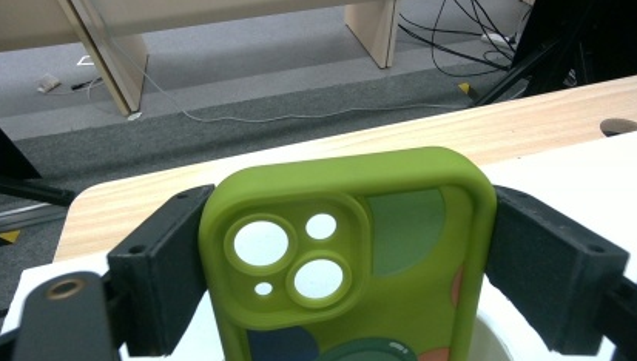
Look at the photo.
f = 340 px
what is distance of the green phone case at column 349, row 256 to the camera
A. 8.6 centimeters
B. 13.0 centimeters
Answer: A.
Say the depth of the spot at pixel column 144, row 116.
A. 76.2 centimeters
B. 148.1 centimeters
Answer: B.
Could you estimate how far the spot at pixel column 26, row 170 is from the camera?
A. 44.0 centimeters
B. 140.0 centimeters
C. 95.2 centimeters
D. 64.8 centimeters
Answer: C.
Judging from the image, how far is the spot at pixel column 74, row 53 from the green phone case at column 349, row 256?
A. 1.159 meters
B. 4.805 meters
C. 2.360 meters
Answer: C.
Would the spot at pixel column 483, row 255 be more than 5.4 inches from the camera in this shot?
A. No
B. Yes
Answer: A.
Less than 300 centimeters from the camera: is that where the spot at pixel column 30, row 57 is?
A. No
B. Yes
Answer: B.
